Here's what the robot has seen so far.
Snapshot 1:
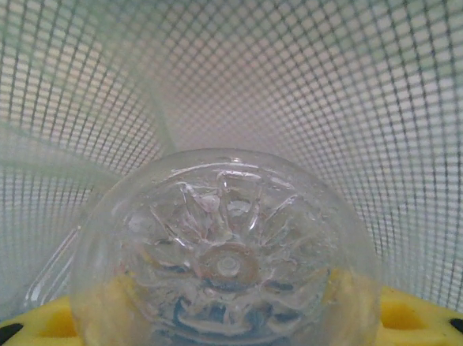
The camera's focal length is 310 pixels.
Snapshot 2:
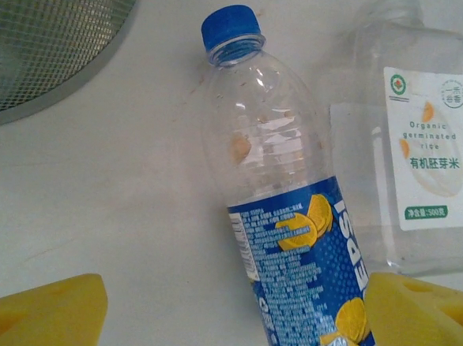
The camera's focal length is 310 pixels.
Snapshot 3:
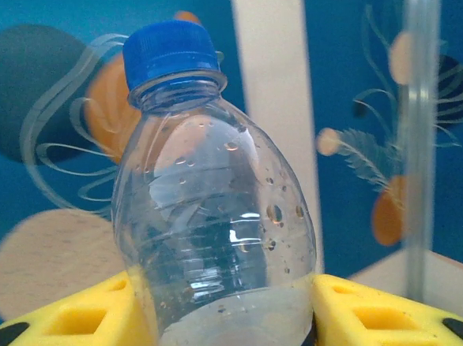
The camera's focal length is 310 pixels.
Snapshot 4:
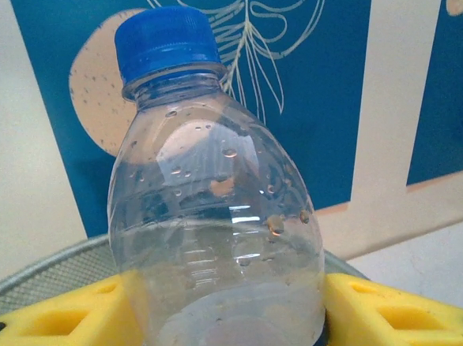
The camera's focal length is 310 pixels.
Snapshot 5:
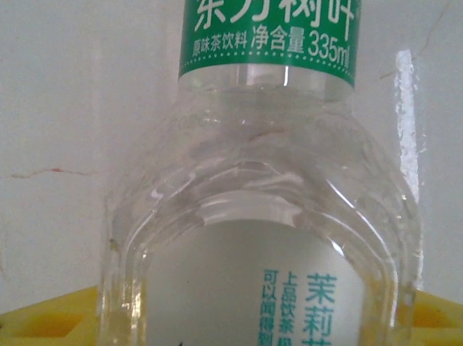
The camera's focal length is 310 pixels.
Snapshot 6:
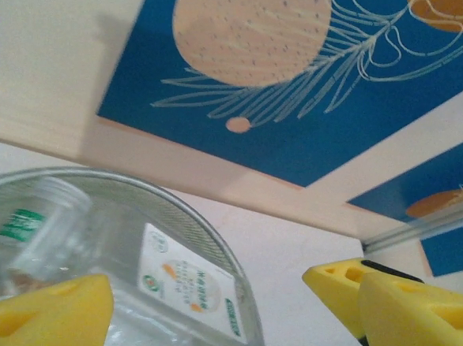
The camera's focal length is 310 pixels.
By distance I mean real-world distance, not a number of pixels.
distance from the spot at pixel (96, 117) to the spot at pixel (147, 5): 197 mm
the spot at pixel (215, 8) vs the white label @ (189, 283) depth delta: 117 mm
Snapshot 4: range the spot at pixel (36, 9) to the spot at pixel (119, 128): 137 mm
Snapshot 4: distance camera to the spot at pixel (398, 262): 574 mm
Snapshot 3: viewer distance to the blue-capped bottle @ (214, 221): 75 mm
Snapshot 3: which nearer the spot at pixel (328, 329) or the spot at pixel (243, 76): the spot at pixel (328, 329)
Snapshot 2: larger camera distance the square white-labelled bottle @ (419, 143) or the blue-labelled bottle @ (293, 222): the square white-labelled bottle
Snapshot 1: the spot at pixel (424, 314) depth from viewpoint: 66 mm
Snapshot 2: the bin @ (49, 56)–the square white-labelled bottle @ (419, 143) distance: 192 mm
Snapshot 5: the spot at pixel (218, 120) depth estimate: 100 mm
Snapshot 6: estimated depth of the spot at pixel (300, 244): 740 mm
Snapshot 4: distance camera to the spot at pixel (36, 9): 297 mm
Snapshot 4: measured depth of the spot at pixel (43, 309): 69 mm
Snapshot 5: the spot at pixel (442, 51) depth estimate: 97 mm
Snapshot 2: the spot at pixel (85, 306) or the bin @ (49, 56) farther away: the bin @ (49, 56)
